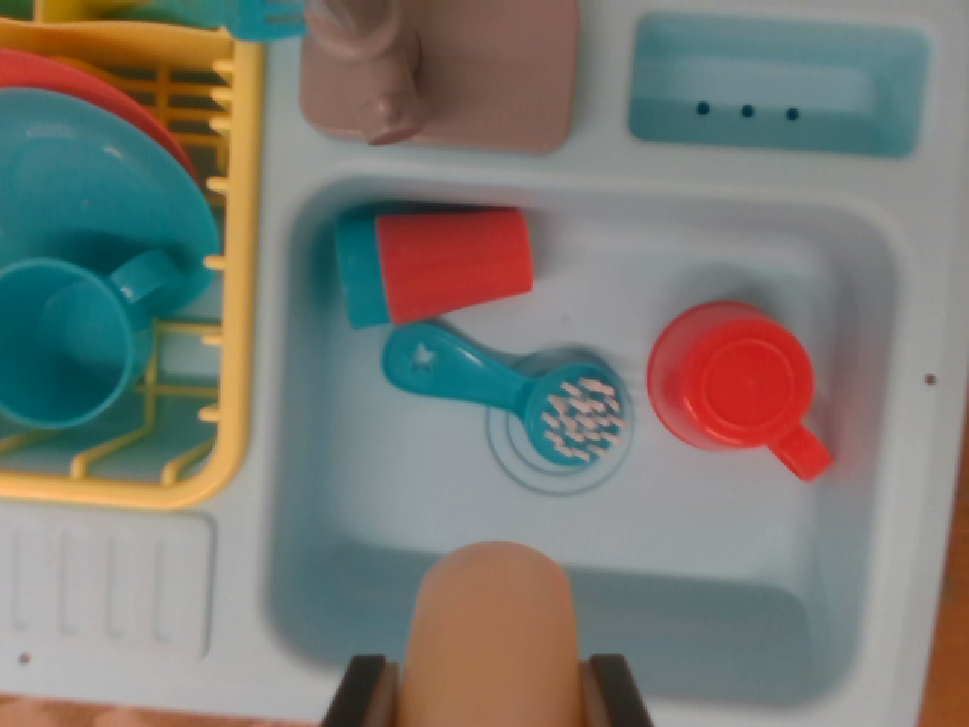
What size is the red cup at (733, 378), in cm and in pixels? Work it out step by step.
Real size ≈ 6.2 cm
Endpoints: (651, 354), (809, 402)
Size in the image = √((809 - 651)² + (402 - 354)²) = 165 px
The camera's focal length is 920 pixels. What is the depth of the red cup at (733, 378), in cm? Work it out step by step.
Depth = focal length · real size / size in the image = 920 · 6.2 / 165 = 34.6 cm
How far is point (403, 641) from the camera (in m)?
0.34
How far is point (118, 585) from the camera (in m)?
0.32
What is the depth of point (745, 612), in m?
0.37
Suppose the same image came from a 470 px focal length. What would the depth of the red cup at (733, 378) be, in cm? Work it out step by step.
Depth = focal length · real size / size in the image = 470 · 6.2 / 165 = 17.7 cm
